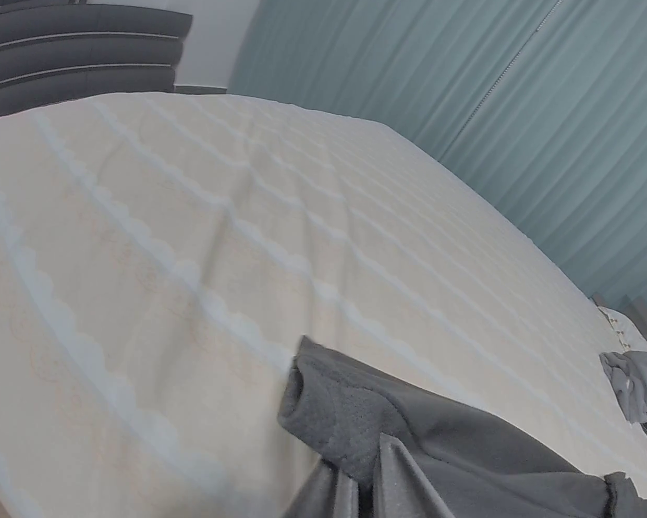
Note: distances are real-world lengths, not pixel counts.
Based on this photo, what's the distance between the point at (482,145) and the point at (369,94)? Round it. 0.7 m
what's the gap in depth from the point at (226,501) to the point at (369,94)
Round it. 1.4 m
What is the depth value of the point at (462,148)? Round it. 1.4 m
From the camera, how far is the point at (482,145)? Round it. 1.3 m
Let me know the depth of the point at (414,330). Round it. 0.2 m
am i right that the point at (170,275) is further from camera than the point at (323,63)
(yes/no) no
